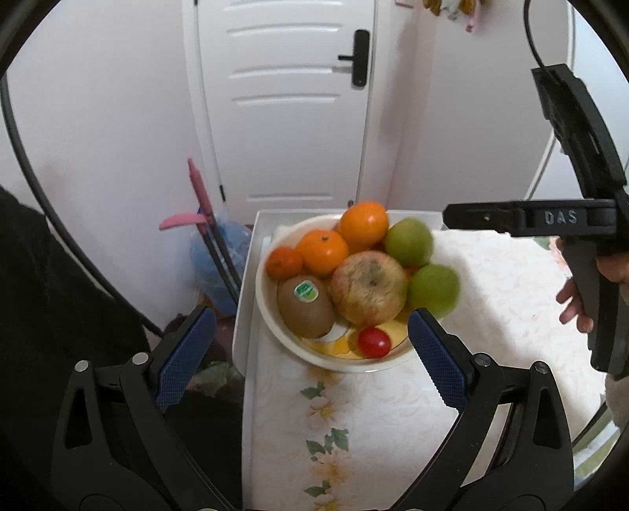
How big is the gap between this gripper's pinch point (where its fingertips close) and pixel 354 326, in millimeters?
119

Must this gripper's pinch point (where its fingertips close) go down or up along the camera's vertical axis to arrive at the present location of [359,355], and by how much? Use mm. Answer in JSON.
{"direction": "down", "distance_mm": 73}

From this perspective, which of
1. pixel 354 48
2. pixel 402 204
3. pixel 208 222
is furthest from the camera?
pixel 402 204

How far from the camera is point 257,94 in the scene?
905 millimetres

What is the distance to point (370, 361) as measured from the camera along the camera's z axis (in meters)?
0.192

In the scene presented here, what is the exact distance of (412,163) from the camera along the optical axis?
99.2cm

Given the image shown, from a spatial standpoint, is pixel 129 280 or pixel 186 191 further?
pixel 186 191

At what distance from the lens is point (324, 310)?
0.208 m

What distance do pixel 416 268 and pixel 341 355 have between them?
0.122 m

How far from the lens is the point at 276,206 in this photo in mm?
1360

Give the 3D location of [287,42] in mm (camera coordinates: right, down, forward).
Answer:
(-103, -811, 744)

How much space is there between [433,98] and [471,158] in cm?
32.5

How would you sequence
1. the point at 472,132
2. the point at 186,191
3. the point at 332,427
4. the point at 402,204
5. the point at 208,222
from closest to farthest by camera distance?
the point at 332,427
the point at 208,222
the point at 472,132
the point at 186,191
the point at 402,204

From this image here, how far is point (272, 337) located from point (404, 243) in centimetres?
16.2

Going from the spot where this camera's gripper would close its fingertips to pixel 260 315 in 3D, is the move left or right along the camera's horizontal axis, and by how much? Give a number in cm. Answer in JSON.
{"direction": "left", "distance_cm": 5.4}

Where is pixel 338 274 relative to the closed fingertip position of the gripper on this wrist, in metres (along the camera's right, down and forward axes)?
(0.023, -0.005, 0.081)

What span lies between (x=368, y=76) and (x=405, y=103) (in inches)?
8.83

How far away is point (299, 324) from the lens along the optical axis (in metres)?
0.205

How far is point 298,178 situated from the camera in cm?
123.6

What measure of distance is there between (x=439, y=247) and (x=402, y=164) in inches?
36.12

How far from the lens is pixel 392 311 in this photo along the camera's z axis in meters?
0.194

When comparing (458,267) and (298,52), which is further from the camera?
(298,52)

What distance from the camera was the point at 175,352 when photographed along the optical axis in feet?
0.232

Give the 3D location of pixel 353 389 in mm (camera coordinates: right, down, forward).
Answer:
(37, 135, 187)

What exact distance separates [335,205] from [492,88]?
1.051 meters

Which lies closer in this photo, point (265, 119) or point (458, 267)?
point (458, 267)

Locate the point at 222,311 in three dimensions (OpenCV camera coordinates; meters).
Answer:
(-0.396, 0.312, 0.971)
